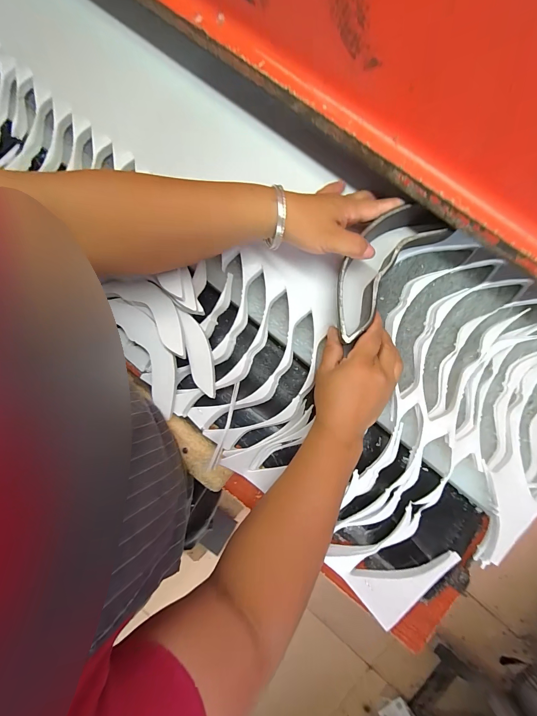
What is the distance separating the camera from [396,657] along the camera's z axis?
1310 millimetres

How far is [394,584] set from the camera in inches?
14.30

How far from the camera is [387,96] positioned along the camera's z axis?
0.942ft

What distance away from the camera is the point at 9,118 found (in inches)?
17.29

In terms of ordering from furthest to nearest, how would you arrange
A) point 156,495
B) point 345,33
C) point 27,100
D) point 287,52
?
1. point 27,100
2. point 287,52
3. point 345,33
4. point 156,495

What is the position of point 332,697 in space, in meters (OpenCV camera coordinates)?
(0.276, 1.480, 1.345)

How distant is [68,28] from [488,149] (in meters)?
0.66

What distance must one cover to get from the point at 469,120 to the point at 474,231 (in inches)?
3.83

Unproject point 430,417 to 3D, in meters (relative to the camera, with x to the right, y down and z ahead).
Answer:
(0.192, 0.070, 0.368)

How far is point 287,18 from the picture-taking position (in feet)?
0.97

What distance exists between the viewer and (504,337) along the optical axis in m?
0.37

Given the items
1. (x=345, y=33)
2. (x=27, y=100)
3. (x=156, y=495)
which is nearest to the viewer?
(x=156, y=495)

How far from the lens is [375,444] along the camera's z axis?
412 millimetres

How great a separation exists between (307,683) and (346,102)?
203.2 centimetres

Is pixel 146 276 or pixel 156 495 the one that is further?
pixel 146 276

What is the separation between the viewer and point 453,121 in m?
0.28

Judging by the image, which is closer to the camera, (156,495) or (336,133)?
(156,495)

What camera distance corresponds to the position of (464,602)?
1.34 metres

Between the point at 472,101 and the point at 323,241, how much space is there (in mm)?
164

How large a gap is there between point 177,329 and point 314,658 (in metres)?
1.75

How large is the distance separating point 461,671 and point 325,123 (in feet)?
6.03

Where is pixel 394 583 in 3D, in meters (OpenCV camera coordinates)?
(0.147, 0.265, 0.363)

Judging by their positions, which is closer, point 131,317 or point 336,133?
point 336,133
